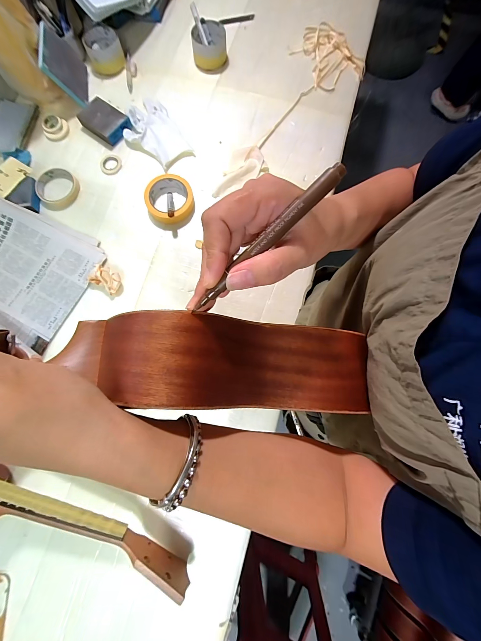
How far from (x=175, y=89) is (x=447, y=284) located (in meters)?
0.739

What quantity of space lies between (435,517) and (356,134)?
1.683 meters

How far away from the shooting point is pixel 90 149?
22.17 inches

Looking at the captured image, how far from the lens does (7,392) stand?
0.394 ft

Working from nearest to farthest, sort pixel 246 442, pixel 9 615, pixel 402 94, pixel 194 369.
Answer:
pixel 194 369 → pixel 246 442 → pixel 9 615 → pixel 402 94

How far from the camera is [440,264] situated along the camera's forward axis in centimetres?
16.8

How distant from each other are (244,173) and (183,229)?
184 millimetres

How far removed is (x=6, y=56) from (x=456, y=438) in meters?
0.883

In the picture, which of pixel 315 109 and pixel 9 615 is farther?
pixel 315 109

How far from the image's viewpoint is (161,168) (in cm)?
54.8

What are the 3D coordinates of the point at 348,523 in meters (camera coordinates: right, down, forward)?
(0.079, 0.150, 0.191)

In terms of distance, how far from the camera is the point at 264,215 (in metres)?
0.153

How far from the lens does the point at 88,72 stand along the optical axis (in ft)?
1.972

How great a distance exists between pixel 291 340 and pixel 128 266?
42.7 cm

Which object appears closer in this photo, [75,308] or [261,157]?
[75,308]

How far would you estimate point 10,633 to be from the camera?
39.4cm

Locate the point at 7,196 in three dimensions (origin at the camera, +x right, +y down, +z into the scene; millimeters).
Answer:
(-484, -255, 506)

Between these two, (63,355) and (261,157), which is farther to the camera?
(261,157)

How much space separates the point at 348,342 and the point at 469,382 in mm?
88

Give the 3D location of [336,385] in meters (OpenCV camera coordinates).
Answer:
(0.079, 0.054, 0.213)

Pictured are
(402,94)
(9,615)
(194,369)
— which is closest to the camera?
(194,369)

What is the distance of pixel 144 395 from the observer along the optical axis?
0.493ft

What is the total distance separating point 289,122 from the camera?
57.7cm
